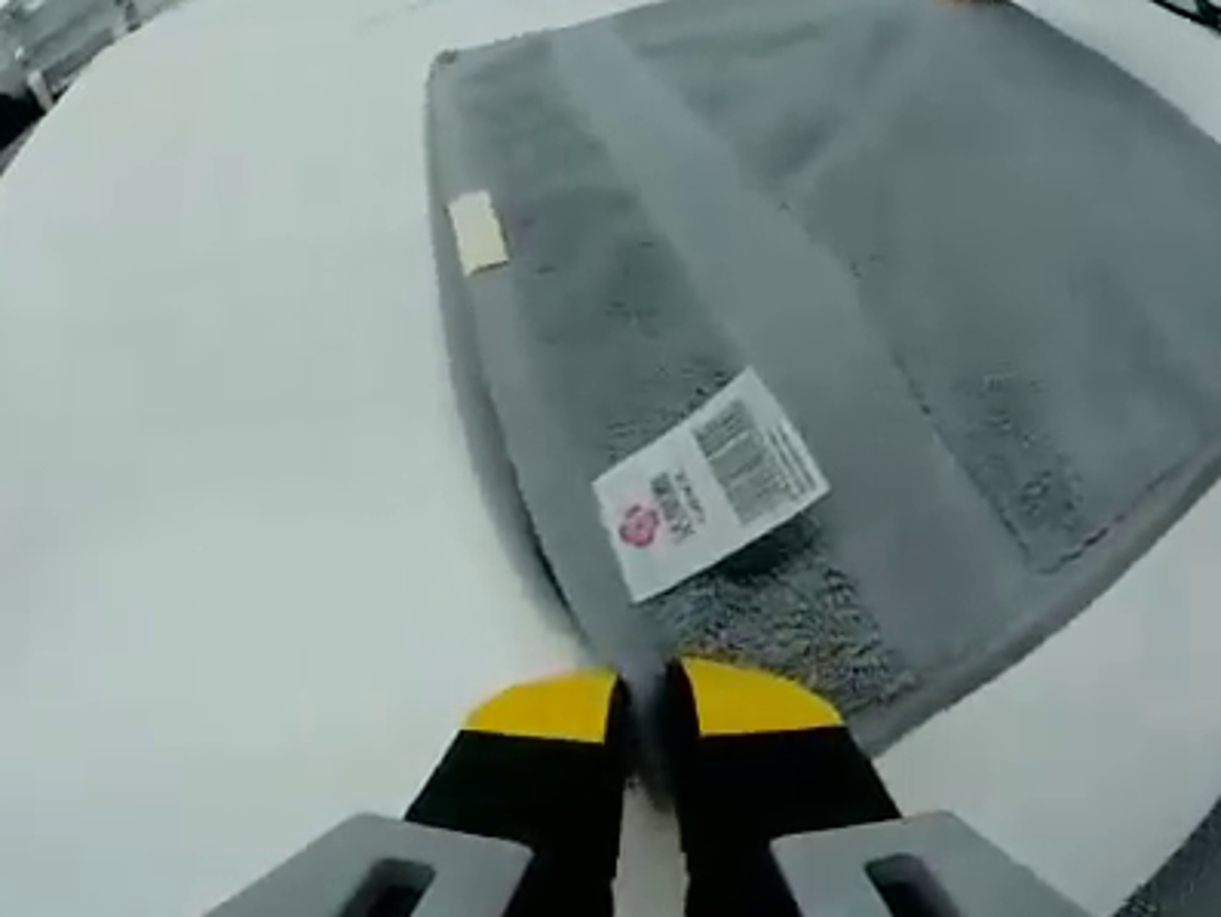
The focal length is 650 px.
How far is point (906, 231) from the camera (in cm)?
19.5
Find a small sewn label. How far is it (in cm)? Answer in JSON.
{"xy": [477, 231], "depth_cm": 20.5}
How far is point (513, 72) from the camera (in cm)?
27.6
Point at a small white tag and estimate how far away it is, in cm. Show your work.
Location: (731, 476)
Opposite edges: (613, 548), (792, 429)
Size in pixels = √((792 - 613)² + (548 - 429)²) = 215 px
True size ≈ 4.6 cm
Depth = focal length · true size / size in pixels = 650 · 4.6 / 215 = 13.9 cm
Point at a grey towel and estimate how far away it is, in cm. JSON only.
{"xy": [1023, 308], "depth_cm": 17.4}
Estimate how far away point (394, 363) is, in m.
0.184
